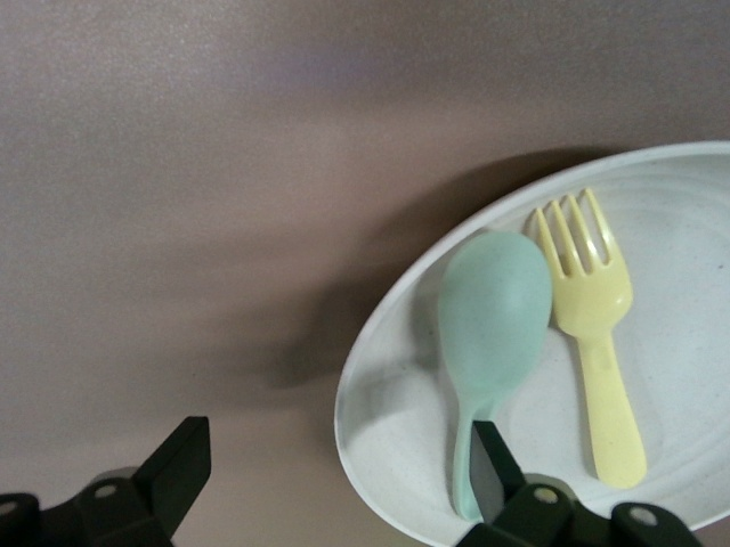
Is the distance from the camera to the spot at 691,197 smaller than the distance from the camera to the spot at 40,354? Reply YES or NO.
Answer:
YES.
Is the distance from the camera to the spot at 702,287 smaller than the distance from the camera to the spot at 172,438? Reply YES or NO.
Answer:
NO.
please estimate depth for the spot at 467,196
Round it.
Answer:
~0.15 m.
Depth of the spot at 601,128 from the viewer? Round it.
Answer:
~0.14 m.
Find the distance between the spot at 110,96 and the camera. Round it.
Answer:
~0.12 m.
Calculate the distance from the spot at 172,438 to the spot at 601,128. Round it.
Answer:
~0.16 m.
How much is the distance from the spot at 691,197 to the spot at 467,196? Round it.
Answer:
~0.07 m.
